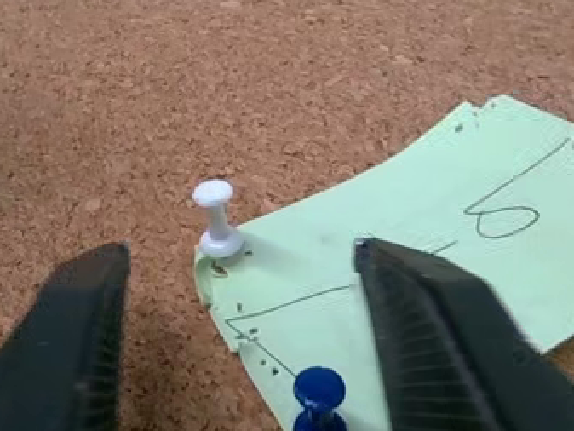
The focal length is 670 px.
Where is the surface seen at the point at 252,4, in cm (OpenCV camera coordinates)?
(-1.0, -6.0, 19.1)

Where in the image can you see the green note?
(459, 247)

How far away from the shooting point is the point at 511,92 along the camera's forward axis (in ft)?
0.53

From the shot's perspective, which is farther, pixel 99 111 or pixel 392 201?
pixel 99 111

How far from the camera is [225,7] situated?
0.19 m

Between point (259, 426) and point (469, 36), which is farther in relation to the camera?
point (469, 36)

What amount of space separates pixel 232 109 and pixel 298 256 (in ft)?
0.15

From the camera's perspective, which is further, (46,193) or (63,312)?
(46,193)

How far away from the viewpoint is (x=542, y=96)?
0.16 metres

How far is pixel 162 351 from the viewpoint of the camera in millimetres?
107

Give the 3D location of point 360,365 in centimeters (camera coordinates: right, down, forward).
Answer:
(1.1, 2.3, 10.6)

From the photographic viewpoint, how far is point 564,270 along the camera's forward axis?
0.399 ft

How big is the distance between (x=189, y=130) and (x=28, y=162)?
3.6cm

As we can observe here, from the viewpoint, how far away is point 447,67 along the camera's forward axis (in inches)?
6.60

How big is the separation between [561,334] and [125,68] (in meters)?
0.11

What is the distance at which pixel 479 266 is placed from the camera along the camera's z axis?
12.2 cm

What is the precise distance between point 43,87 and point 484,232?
0.349 ft

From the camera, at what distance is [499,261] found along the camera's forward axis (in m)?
0.12

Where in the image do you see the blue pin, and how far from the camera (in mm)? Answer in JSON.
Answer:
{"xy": [321, 409], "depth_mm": 91}
